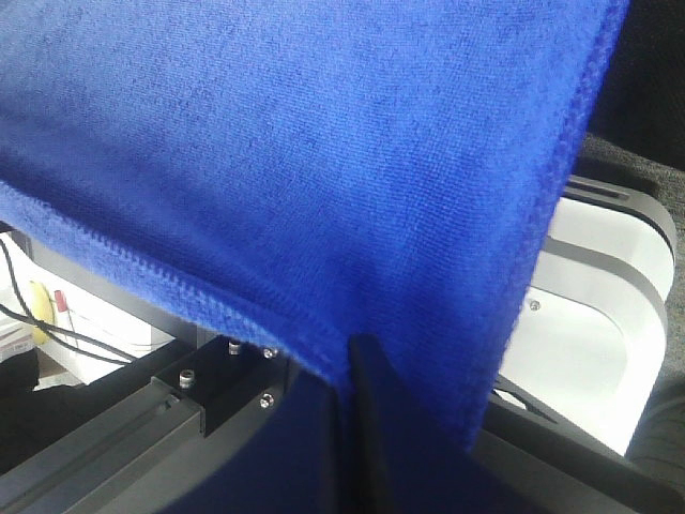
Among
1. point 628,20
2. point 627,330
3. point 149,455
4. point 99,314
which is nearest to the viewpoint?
point 628,20

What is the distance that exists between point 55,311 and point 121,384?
1004 millimetres

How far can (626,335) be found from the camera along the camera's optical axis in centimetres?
48.4

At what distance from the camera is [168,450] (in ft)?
1.015

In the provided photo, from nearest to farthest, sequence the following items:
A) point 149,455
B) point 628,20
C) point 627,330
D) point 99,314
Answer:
point 628,20, point 149,455, point 627,330, point 99,314

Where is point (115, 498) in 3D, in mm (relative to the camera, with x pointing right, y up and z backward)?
(-118, -135, -280)

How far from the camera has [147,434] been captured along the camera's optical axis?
30.4cm

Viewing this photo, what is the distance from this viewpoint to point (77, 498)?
0.261 m

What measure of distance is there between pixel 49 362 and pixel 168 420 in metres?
1.317

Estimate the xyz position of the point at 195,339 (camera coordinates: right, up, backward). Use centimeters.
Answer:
(-13.8, -9.5, -50.3)

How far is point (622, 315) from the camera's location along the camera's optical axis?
487mm

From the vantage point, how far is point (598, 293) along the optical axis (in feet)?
1.620

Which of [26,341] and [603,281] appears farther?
[26,341]

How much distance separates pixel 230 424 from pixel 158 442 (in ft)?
0.197

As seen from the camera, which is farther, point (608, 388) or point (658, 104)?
point (608, 388)

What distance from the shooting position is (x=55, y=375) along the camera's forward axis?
4.703 ft

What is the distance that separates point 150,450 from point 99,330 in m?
0.977

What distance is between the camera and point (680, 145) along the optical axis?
0.231 m

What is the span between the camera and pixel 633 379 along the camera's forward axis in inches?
19.29

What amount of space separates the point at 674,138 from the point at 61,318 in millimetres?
1359

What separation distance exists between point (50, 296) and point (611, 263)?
1.227 meters

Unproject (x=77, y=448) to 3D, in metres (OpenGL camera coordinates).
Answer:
(-0.139, -0.110, -0.284)

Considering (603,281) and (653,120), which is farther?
(603,281)
